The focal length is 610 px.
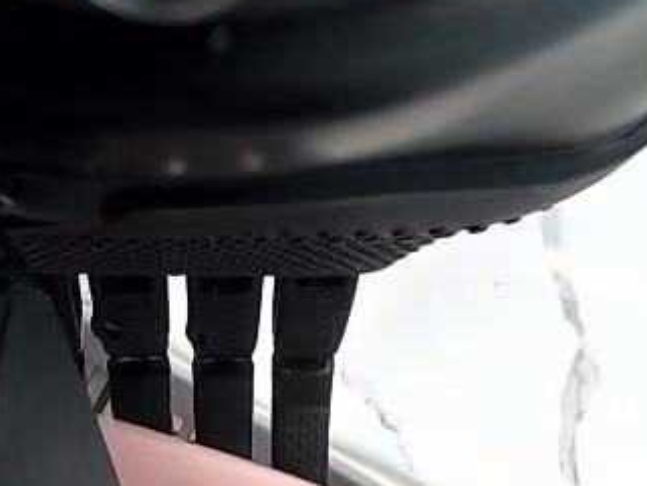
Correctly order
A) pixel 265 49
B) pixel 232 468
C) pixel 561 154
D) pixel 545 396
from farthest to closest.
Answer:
pixel 545 396
pixel 232 468
pixel 561 154
pixel 265 49

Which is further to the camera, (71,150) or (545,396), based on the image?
(545,396)

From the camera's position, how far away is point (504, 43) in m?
0.057

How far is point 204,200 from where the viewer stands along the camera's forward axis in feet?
0.198

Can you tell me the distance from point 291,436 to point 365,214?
0.091m

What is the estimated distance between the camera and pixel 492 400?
0.412 meters

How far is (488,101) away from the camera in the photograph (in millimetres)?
62

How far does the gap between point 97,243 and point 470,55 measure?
40mm

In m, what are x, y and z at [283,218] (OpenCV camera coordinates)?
(-0.005, -0.003, 0.070)

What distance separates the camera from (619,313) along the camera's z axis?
41.3cm

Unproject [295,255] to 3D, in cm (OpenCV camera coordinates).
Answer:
(-0.4, 0.2, 8.7)

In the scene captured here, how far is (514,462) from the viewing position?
402 millimetres

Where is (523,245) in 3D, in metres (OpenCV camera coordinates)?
(0.127, 0.004, 0.430)

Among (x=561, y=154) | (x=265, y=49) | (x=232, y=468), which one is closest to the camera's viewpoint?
(x=265, y=49)

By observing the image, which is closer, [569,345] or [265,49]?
[265,49]

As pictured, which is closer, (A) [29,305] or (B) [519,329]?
(A) [29,305]

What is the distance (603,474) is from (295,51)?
0.414 meters

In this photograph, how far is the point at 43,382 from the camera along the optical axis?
0.053 metres

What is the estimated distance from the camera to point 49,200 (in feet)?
0.178

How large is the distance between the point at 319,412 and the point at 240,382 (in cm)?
2.1

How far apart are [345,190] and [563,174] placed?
25mm

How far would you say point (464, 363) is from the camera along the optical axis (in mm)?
419

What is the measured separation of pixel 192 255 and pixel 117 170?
0.022m
